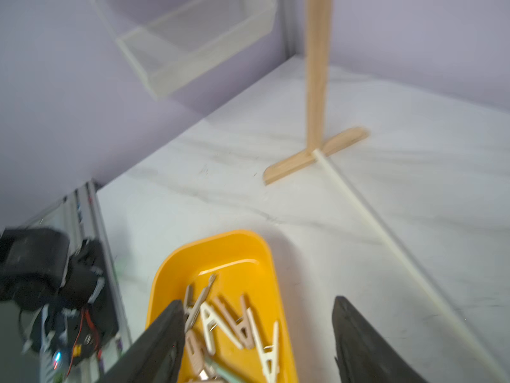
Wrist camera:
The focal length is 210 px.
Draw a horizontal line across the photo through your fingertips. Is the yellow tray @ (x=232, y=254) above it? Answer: Yes.
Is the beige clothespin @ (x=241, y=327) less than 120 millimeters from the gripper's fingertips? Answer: No.
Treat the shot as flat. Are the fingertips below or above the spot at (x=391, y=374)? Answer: In the shot, the fingertips are above the spot at (x=391, y=374).
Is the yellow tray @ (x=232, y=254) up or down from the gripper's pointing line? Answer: It's down in the gripper's frame.
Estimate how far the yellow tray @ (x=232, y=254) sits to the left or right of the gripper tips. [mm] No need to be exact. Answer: It's 38 millimeters to the left.
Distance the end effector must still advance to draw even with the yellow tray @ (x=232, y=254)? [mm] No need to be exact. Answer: I'd say 189 millimeters.
